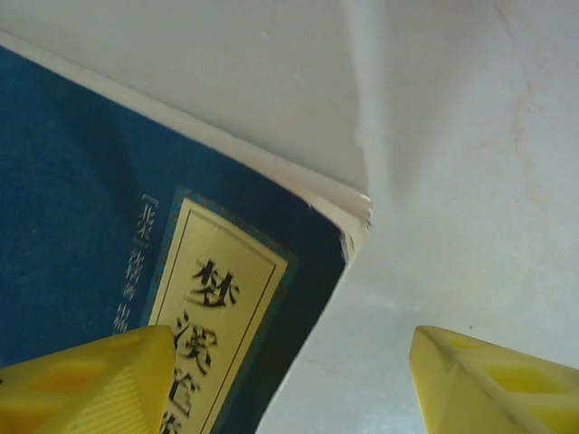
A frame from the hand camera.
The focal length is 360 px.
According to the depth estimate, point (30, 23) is 93 mm from the camera.
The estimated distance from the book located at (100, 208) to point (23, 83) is 39 mm.
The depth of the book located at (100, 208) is 100 mm.
